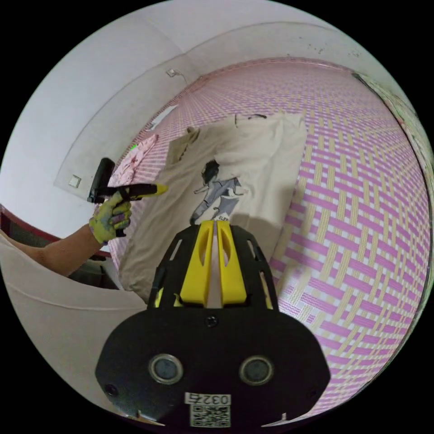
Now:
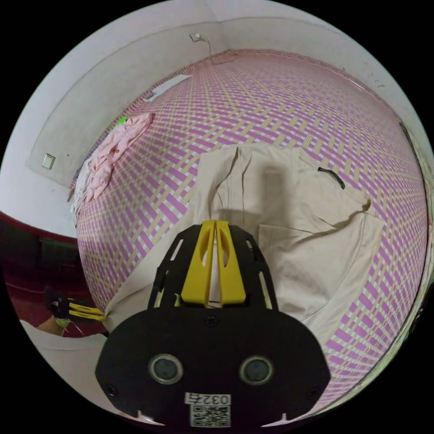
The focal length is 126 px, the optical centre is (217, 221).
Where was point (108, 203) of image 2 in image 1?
hidden
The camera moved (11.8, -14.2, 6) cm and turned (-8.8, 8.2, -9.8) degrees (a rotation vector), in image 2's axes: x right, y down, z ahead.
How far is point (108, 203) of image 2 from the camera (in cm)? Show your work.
Same point in image 1: hidden, so can't triangulate
Depth ≈ 34.8 cm
